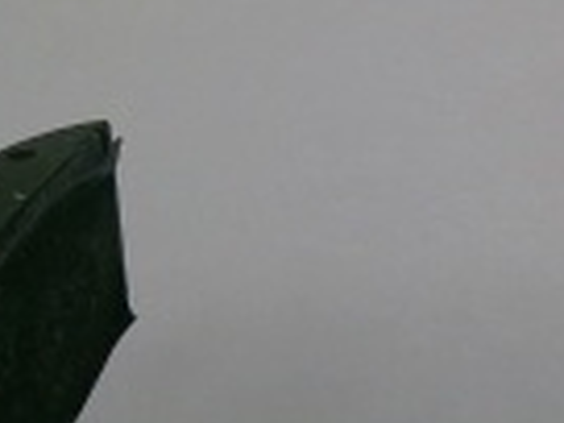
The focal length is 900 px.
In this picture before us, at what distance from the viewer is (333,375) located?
0.16 m

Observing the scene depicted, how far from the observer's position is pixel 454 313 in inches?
6.65

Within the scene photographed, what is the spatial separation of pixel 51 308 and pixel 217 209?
106 millimetres

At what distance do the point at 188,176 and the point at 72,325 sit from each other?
0.361 ft

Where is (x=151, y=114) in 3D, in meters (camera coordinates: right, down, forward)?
(-0.030, -0.023, 0.216)

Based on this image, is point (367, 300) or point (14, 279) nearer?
point (14, 279)

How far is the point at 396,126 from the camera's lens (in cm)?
20.9

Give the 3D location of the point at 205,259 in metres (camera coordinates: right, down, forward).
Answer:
(-0.015, 0.009, 0.182)

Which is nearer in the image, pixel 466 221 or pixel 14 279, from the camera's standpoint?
pixel 14 279

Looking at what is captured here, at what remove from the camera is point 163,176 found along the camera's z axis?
200mm

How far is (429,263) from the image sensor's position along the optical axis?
0.583 ft

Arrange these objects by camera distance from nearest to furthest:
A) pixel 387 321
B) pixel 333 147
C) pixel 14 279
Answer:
pixel 14 279, pixel 387 321, pixel 333 147

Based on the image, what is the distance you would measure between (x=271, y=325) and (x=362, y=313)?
1.7 cm

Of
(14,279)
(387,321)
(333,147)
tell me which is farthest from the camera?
(333,147)

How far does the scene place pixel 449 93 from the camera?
0.22 meters

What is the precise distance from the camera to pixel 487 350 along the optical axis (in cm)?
16.2

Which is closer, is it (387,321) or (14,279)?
(14,279)

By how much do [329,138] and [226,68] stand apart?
0.124 ft

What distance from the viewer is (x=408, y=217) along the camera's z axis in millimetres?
188

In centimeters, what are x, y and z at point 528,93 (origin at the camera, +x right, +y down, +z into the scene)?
(6.1, -2.9, 21.6)

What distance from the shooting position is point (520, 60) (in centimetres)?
22.7
